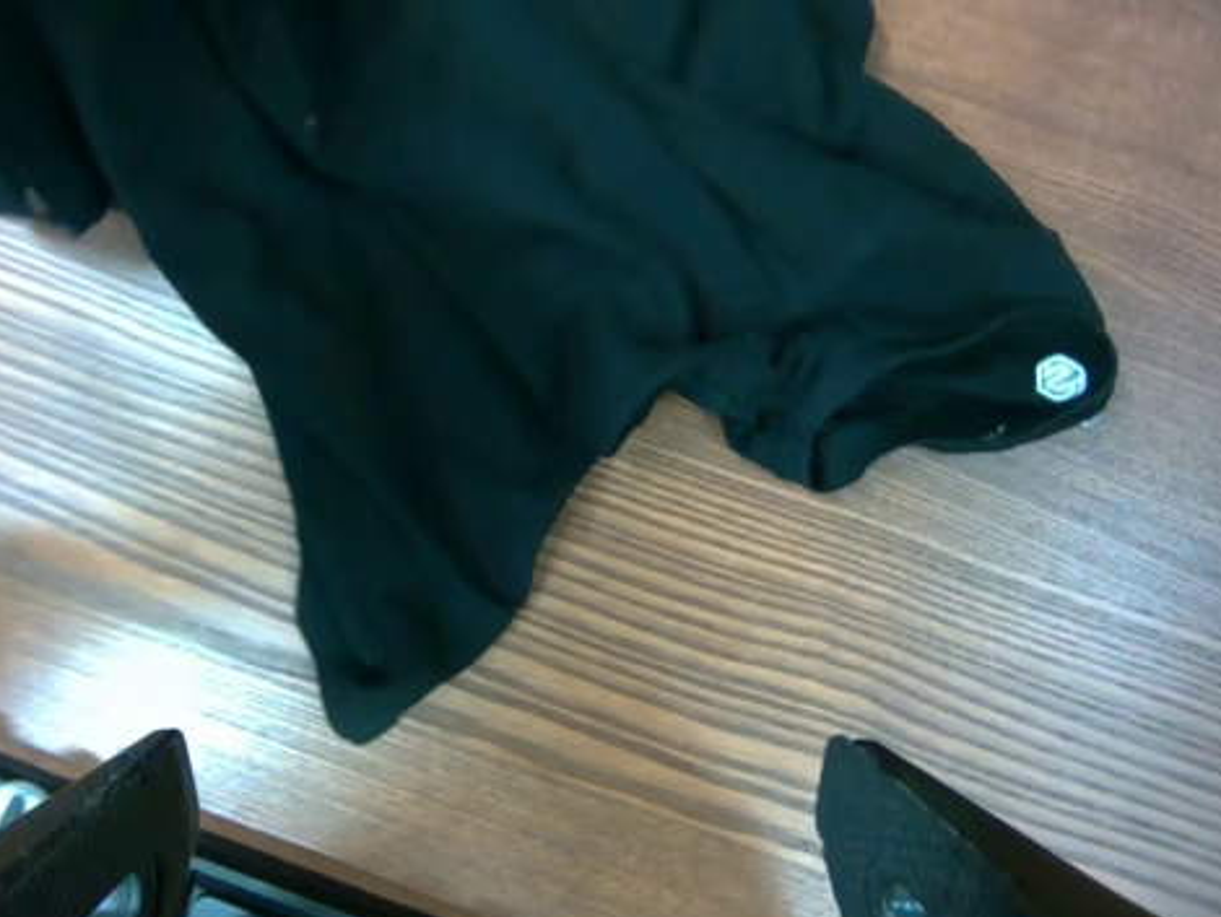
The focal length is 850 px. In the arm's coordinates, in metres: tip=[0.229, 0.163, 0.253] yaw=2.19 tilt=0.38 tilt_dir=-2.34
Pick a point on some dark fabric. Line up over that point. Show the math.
Dark fabric: pixel (518, 211)
Going straight down, the gripper lands at: (573, 514)
Offset right in the picture ≈ -0.021 m
Offset up in the picture ≈ 0.119 m
Picture right, in the arm's axes = (cos(yaw), sin(yaw)) = (cos(2.19), sin(2.19)) = (-0.580, 0.814)
Picture up, in the arm's axes = (-sin(yaw), cos(yaw)) = (-0.814, -0.580)
Move = offset right * picture right + offset up * picture up = -0.021 * (-0.580, 0.814) + 0.119 * (-0.814, -0.580) = (-0.085, -0.086) m
Goal = tip + move = (0.229, 0.163) + (-0.085, -0.086) = (0.144, 0.077) m
Length of the move = sqrt((-0.085)^2 + (-0.086)^2) = 0.121 m
Lined up before moving (within 0.02 m)? 0.121 >= 0.02, so no
